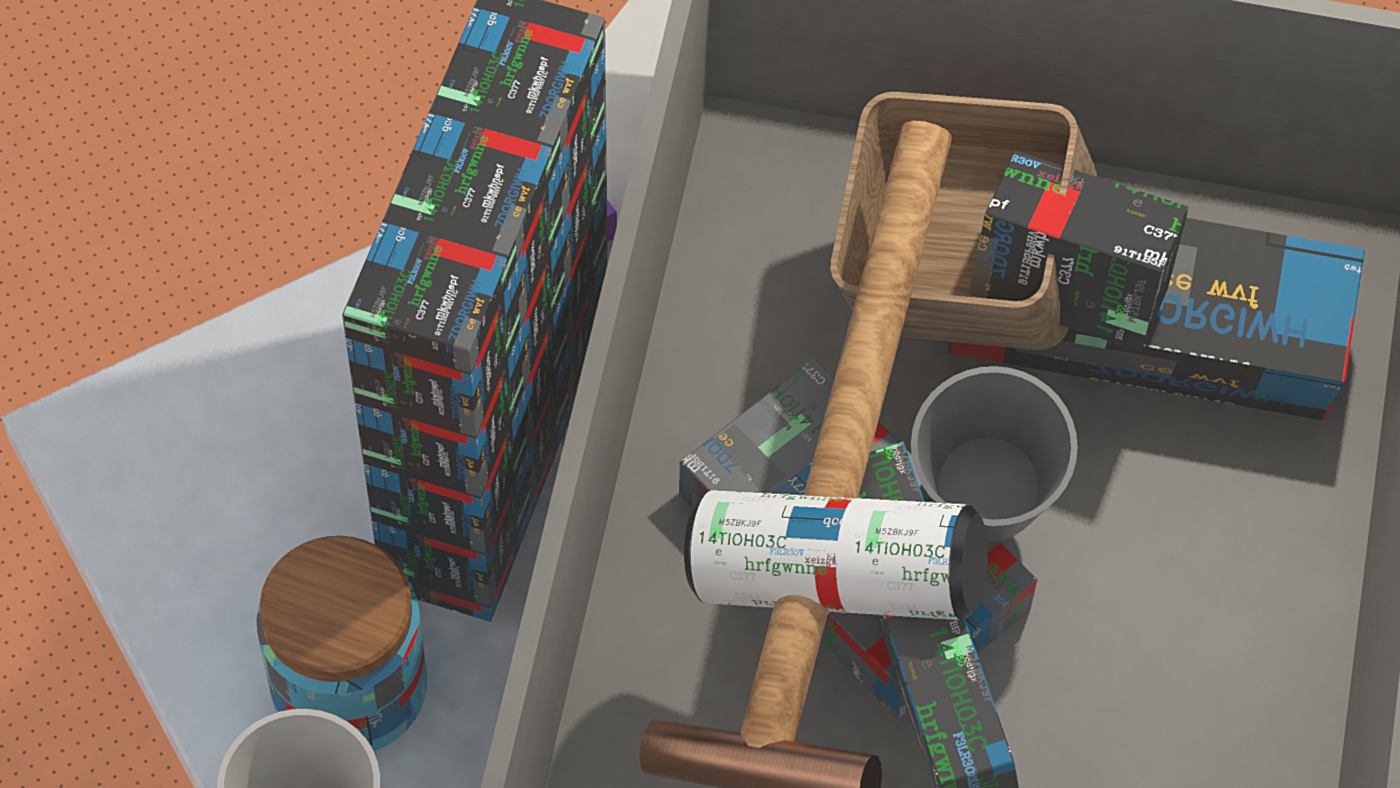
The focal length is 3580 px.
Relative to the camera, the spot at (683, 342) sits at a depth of 1.87 m.
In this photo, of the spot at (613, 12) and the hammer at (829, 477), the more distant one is the spot at (613, 12).
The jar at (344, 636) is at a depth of 1.68 m.
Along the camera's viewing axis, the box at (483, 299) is 1.56 m out.
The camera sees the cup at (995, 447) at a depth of 1.78 m.
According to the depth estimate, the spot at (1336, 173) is 1.89 m from the camera.
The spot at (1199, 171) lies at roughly 1.91 m from the camera.
